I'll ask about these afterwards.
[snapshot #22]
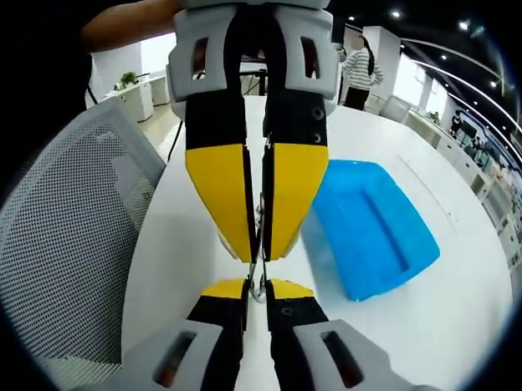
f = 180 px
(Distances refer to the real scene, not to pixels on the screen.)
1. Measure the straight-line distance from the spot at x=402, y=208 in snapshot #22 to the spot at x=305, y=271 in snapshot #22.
6.1 inches.
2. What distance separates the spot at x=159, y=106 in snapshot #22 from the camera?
127.8 inches.
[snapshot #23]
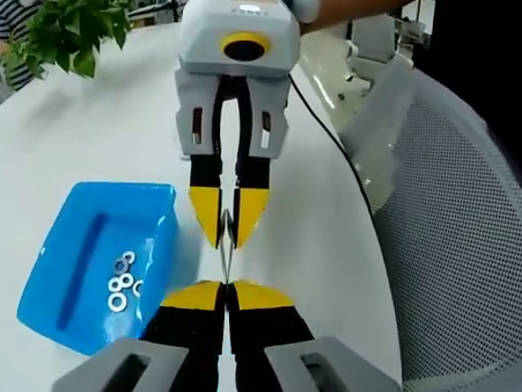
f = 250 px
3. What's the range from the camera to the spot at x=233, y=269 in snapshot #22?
6.2 inches.
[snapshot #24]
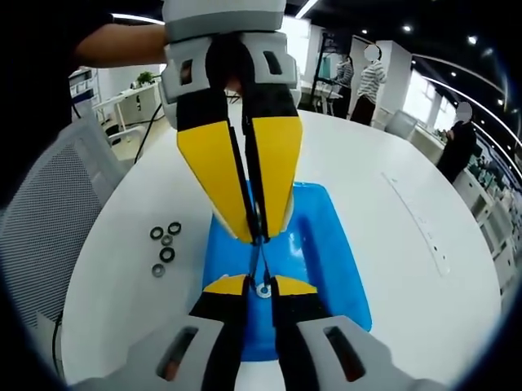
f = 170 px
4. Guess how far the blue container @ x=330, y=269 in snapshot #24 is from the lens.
6.0 inches.
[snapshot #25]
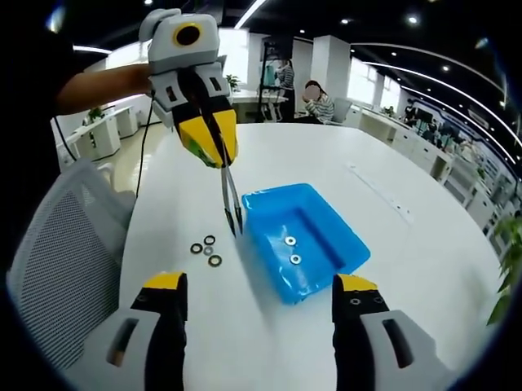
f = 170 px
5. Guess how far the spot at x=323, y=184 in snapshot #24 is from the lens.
11.3 inches.
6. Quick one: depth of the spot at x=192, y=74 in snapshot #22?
2.2 inches.
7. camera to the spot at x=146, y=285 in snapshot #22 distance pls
5.1 inches.
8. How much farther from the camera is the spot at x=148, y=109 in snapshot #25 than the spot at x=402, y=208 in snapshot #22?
118.8 inches.
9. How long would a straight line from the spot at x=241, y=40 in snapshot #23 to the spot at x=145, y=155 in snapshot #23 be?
10.9 inches.
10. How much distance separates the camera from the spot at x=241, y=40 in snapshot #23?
4.1 inches.
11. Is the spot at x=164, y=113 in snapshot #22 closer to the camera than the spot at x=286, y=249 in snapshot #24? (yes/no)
No.
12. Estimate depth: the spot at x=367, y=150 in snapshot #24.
17.6 inches.
